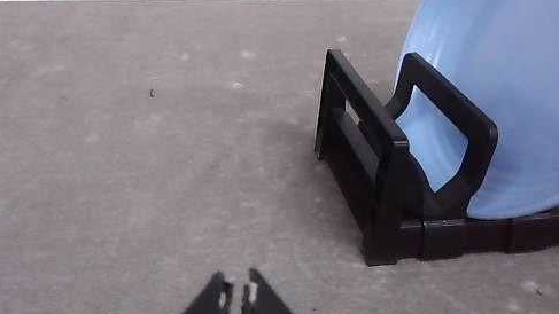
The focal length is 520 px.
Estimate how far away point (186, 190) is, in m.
0.343
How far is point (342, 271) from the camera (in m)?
0.284
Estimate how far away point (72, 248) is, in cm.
29.7
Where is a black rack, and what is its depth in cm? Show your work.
Position in the image: (409, 220)
Edges: (452, 84), (452, 257)
Apparent span = 257 − 84 = 173 px
True span ≈ 9.7 cm
Distance = focal length × true span ÷ apparent span = 520 × 9.7 ÷ 173 = 29.2 cm
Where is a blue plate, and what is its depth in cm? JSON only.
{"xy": [501, 24], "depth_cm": 33.3}
